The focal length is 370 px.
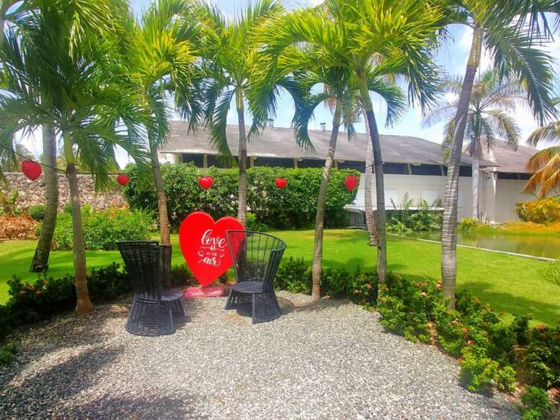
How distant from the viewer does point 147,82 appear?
6.50 metres

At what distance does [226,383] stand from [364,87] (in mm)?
4469

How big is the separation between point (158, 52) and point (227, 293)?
4452 mm

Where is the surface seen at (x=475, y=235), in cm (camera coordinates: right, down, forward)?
(936, 124, 1828)

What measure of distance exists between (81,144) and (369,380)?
4.90m

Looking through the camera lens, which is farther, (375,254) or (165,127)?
(375,254)

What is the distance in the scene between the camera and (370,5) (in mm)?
4541

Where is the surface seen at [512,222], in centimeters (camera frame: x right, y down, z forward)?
(1351, 75, 2232)

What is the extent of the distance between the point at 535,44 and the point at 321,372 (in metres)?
4.67

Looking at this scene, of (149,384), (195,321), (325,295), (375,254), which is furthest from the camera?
(375,254)

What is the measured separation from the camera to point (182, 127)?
2166cm

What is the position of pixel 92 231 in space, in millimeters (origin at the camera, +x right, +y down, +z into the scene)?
(-5990, 688, 11645)

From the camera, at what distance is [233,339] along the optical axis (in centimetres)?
460

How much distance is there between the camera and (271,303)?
5496 mm

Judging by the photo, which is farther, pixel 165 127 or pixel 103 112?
pixel 165 127

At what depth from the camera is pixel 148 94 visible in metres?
6.62

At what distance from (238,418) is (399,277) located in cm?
391

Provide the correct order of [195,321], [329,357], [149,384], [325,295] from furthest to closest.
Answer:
[325,295] > [195,321] > [329,357] > [149,384]

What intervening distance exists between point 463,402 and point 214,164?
17.7 metres

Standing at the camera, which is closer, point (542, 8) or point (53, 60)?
point (542, 8)

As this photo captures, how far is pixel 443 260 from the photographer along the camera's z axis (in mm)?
5018

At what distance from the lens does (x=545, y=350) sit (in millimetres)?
3499

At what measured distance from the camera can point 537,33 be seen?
3.87 meters
